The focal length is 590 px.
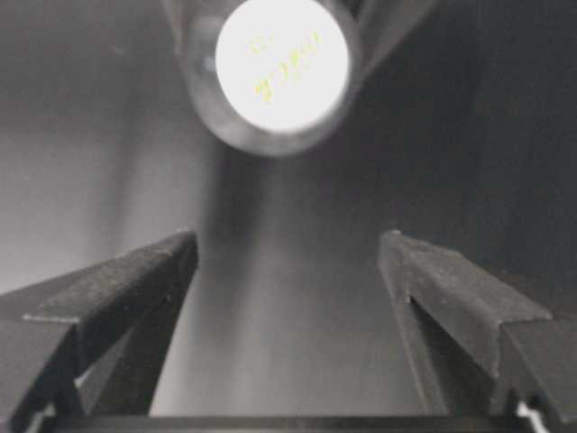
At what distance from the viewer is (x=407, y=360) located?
1.265 ft

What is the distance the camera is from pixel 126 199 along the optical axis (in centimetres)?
35.7

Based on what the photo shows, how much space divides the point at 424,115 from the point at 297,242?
0.109m

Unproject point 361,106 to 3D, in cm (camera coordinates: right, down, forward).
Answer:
(4.5, -7.0, 34.8)

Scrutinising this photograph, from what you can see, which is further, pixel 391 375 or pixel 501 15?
pixel 391 375

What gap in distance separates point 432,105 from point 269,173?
0.346 ft

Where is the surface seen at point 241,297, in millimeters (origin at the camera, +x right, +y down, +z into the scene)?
(-28, 46, 373)

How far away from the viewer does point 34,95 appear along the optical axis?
341 millimetres

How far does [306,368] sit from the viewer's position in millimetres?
385

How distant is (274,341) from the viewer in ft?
1.248

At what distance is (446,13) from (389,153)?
0.281 ft

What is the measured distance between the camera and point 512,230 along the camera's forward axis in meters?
0.368

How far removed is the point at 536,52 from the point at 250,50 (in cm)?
25.9

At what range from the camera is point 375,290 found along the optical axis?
0.374 meters

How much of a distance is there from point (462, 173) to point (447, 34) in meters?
0.082

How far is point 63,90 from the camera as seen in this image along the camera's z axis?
0.341 m

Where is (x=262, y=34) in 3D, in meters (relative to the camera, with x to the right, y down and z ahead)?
(-0.005, -0.047, 0.145)

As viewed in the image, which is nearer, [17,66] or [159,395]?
[17,66]

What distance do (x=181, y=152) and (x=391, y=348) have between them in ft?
0.603

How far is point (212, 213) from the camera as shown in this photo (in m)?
0.360
